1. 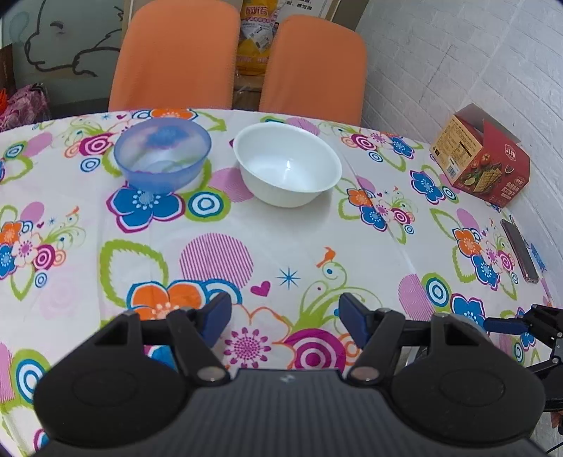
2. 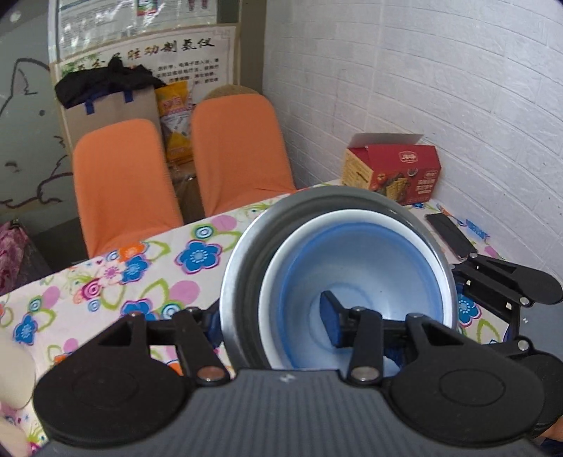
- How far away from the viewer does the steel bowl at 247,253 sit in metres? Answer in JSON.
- {"result_m": 0.130}
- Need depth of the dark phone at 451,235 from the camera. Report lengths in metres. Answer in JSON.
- {"result_m": 0.536}
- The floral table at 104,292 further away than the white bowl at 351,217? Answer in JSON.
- {"result": true}
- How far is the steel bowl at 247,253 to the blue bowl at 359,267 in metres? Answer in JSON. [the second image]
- {"result_m": 0.072}
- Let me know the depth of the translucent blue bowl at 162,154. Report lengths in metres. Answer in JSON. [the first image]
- {"result_m": 0.268}
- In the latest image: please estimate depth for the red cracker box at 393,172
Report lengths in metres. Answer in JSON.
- {"result_m": 0.541}
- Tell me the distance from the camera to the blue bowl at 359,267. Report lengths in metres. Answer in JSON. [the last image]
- {"result_m": 0.158}
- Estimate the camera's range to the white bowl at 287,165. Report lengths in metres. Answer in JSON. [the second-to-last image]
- {"result_m": 0.309}
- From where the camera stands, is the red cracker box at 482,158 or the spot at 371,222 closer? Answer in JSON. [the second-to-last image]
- {"result": "spot at 371,222"}
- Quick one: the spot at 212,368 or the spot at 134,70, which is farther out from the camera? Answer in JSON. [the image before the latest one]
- {"result": "spot at 134,70"}
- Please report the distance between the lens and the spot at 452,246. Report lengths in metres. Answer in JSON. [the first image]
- {"result_m": 0.333}
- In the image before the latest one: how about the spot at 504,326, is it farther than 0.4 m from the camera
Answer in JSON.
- {"result": false}
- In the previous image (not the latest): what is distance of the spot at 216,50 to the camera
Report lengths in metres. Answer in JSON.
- {"result_m": 0.575}
